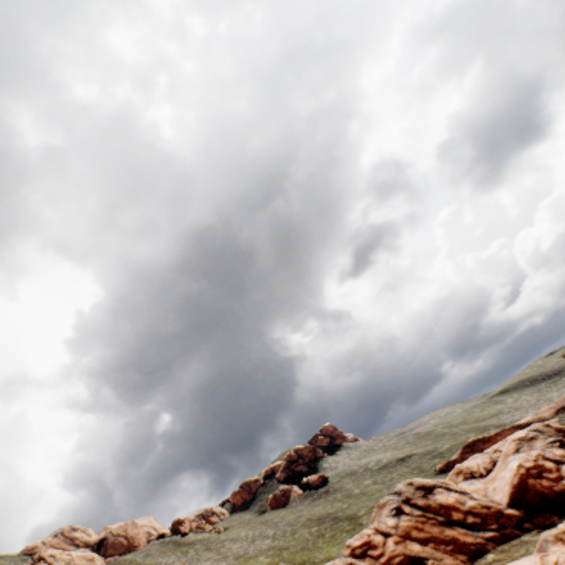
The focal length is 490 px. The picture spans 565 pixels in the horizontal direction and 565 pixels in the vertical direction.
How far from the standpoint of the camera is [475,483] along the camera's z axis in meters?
58.0

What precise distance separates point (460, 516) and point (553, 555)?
13.5m

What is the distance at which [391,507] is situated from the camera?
1878 inches

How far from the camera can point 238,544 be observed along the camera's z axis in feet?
234

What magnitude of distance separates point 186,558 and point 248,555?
12432 mm

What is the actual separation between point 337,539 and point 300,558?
5.69 m

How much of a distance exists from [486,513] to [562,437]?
42.2 ft

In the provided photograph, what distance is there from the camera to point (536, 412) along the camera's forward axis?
8092cm

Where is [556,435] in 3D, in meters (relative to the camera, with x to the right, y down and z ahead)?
(29.31, 17.19, 54.10)

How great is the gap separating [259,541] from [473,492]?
117 feet

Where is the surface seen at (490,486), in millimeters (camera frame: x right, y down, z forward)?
(22374, 22651, 52847)

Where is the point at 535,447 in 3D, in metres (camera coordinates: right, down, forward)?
(25.93, 17.74, 51.52)

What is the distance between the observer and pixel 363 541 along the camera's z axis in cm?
4501

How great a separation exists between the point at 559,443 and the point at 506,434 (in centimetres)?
2224

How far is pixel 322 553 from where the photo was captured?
56.5 metres

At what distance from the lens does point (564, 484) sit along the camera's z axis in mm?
45388

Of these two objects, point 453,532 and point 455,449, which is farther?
point 455,449

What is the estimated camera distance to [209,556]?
6798cm

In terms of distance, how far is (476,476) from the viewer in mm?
59213
